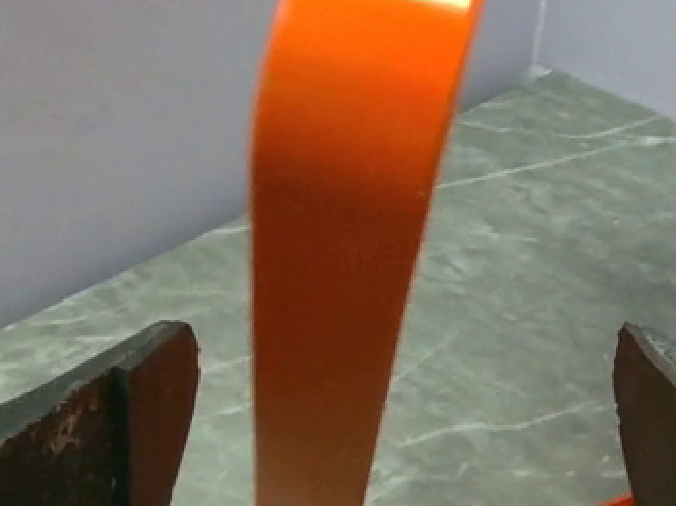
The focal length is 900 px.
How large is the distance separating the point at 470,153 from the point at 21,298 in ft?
1.085

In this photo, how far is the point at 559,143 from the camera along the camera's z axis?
689 mm

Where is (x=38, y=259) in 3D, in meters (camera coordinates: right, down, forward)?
(-0.181, 0.003, 0.572)

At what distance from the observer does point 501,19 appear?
0.759m

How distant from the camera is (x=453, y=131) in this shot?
0.712 m

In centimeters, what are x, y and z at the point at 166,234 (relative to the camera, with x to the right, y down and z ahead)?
(-11.4, -1.3, 62.5)

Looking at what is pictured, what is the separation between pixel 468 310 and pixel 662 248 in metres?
0.146

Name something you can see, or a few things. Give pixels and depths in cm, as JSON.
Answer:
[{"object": "lid", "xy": [364, 217], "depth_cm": 7.8}]

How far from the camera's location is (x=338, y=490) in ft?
0.352

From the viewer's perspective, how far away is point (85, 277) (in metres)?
0.599

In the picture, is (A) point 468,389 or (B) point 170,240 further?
(B) point 170,240

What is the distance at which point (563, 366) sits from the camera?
0.495 meters

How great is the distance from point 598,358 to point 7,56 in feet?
1.200

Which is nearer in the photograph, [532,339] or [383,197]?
[383,197]

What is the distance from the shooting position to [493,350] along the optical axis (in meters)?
0.509

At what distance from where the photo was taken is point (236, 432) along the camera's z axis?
0.475 metres

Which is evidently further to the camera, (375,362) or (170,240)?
(170,240)

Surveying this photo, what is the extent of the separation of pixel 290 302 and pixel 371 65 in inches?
1.01
